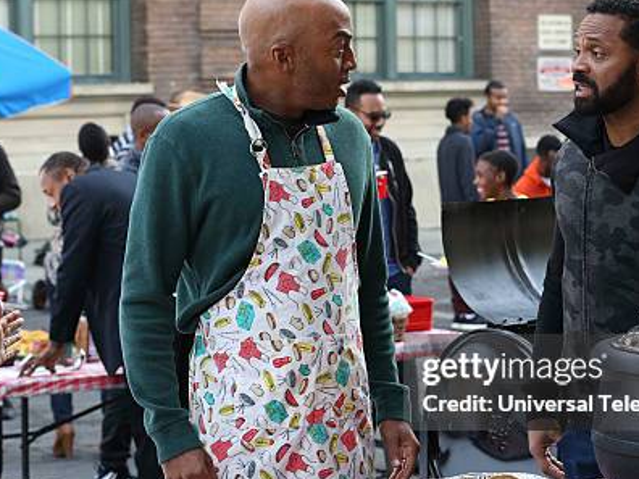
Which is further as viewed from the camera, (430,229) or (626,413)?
(430,229)

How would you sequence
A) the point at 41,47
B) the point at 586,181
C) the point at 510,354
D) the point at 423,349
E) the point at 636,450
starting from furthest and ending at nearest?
the point at 41,47 → the point at 423,349 → the point at 510,354 → the point at 586,181 → the point at 636,450

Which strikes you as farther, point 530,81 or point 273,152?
point 530,81

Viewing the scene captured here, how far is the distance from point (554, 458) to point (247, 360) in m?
1.00

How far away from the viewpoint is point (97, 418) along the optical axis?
1069cm

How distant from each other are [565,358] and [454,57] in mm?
18107

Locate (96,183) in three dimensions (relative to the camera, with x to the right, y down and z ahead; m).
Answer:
(-1.02, -0.26, 7.52)

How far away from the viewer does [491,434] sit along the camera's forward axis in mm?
5630

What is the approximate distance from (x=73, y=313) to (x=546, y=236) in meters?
2.19

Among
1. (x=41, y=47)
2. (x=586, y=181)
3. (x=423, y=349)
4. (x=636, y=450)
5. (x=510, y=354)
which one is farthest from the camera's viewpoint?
(x=41, y=47)

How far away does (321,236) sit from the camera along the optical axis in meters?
3.80

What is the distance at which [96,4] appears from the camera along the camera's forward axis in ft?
63.3

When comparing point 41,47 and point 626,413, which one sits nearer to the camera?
point 626,413

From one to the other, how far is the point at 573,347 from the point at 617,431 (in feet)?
2.23

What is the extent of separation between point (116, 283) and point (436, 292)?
9354 mm

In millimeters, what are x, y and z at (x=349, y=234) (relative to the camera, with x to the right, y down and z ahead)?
(70, -11, 3894)

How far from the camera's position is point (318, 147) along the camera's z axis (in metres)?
3.92

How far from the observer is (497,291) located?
6433mm

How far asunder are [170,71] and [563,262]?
15.3m

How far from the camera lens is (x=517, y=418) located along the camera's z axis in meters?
4.39

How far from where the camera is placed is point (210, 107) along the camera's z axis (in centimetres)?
383

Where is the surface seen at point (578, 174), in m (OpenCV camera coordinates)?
(0.65, -0.16, 4.19)

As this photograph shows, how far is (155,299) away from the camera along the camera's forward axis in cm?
373
